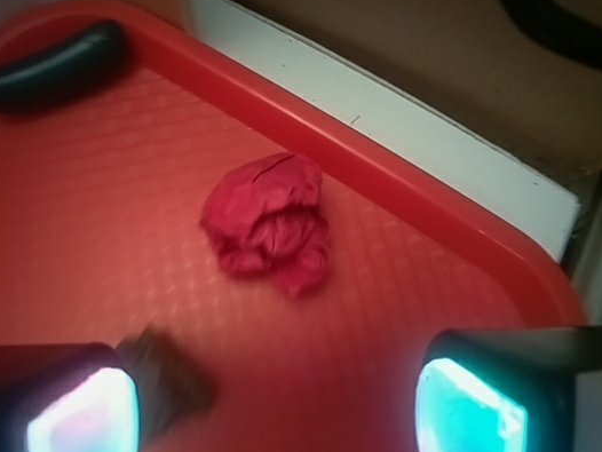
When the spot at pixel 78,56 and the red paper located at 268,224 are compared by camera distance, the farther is the spot at pixel 78,56.
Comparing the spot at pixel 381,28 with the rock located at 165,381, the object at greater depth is the spot at pixel 381,28.
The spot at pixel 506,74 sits 17cm from the camera.
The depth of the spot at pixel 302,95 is 18cm.
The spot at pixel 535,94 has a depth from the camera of 17cm.
